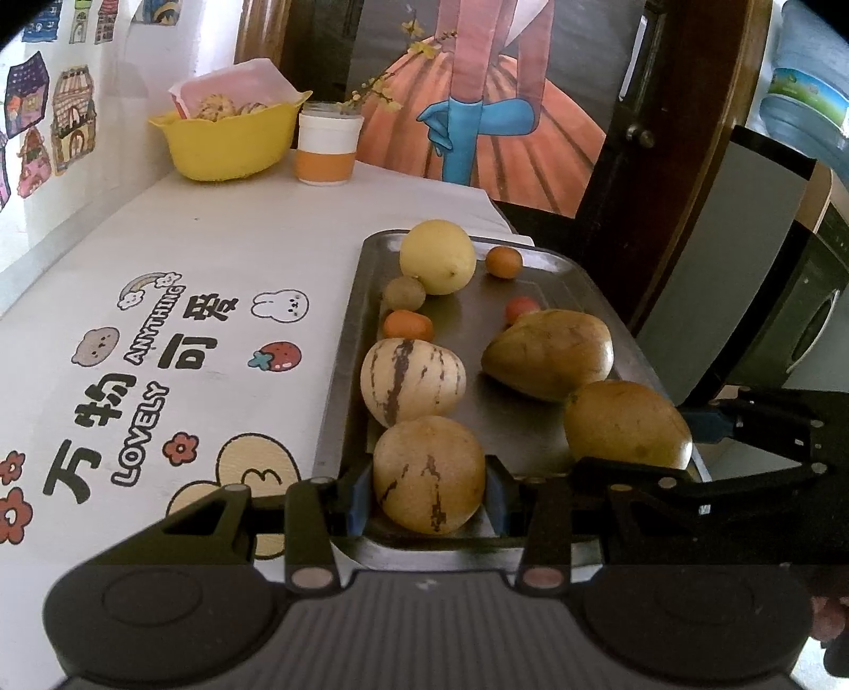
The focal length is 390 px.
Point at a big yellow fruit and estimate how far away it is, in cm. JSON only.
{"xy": [438, 252], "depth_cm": 26.2}
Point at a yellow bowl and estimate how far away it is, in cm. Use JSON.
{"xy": [237, 147], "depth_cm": 36.6}
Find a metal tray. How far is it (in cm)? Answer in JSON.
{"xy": [514, 427], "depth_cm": 20.7}
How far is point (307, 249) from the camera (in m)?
0.315
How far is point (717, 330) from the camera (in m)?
0.606
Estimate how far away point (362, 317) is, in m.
0.239
